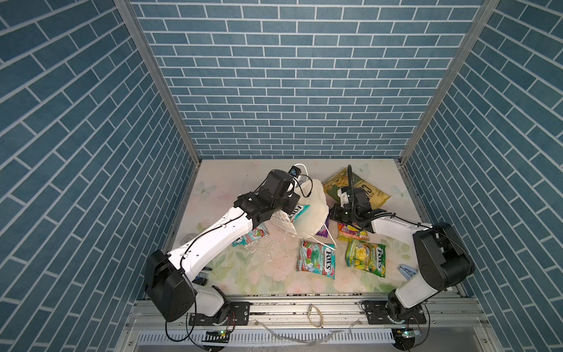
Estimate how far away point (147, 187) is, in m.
0.841
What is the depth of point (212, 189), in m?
1.106
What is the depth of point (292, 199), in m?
0.687
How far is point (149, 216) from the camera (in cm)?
85.0
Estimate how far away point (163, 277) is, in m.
0.458
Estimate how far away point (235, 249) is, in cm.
90.6
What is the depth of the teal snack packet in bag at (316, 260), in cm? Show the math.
Real size ≈ 15.0 cm
Opposite edges: (298, 257), (335, 262)
Apparent size = sqrt((335 - 298)^2 + (262 - 257)^2) = 37 px
Focal length ≈ 220 px
Depth = focal length * real size / apparent size = 220 * 15.0 / 37 = 89.2 cm
